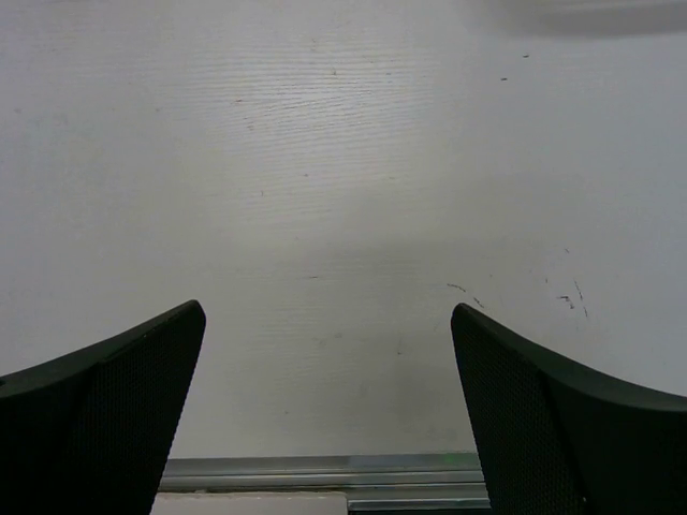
Let me know the depth of the point at (84, 15). (in inches) Roughly is fine. Digits only.
13
What is the Euclidean distance between the point at (54, 208) and the point at (557, 137)? (in inches) Roughly is fine. Digits only.
16
Length of the straight line joining the point at (84, 15) and the point at (619, 351)? (in inches) Roughly is fine. Digits only.
20
